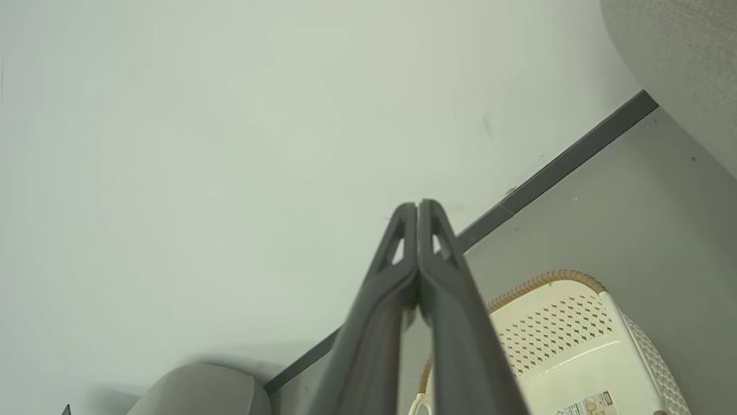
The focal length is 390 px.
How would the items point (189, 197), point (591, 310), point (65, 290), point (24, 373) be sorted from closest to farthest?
1. point (591, 310)
2. point (189, 197)
3. point (65, 290)
4. point (24, 373)

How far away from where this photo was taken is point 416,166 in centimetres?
65.6

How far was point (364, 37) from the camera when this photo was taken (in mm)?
505

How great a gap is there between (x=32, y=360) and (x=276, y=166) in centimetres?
119.7

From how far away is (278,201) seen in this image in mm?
732

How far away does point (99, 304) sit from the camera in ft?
3.293

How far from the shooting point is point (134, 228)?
0.801 meters

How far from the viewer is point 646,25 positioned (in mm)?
258

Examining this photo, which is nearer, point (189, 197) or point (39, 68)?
point (39, 68)

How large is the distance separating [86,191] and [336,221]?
0.453 metres

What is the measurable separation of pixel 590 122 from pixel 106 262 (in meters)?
1.000

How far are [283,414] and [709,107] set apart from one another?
1222 millimetres

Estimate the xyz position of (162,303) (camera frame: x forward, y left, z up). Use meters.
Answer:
(0.995, 0.502, -0.234)

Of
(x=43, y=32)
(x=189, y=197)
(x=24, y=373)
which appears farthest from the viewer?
(x=24, y=373)

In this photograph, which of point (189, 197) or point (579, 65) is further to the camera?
point (189, 197)

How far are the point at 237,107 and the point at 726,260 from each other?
657 mm

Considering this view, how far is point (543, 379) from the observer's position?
0.519 meters

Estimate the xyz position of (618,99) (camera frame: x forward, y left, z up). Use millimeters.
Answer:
(547, -374, 162)

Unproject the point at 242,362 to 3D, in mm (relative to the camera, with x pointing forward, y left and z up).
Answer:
(1224, 380, -471)

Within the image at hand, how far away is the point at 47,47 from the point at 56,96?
0.078m

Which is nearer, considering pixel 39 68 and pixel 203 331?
pixel 39 68

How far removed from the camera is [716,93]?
0.675 ft

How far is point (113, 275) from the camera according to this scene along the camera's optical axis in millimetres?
919
